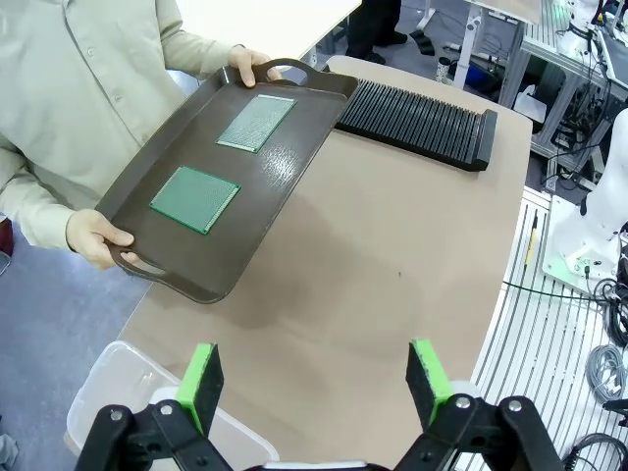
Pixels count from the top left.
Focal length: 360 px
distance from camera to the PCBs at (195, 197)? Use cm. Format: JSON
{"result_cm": 45.8}
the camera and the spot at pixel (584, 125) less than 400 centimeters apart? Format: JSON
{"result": true}
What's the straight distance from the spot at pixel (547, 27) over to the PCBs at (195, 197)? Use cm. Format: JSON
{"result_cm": 193.9}
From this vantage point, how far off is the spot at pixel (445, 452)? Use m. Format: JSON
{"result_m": 0.078}
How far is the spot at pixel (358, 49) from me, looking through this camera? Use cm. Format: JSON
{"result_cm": 218.1}
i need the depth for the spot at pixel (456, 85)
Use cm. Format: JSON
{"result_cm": 166.4}
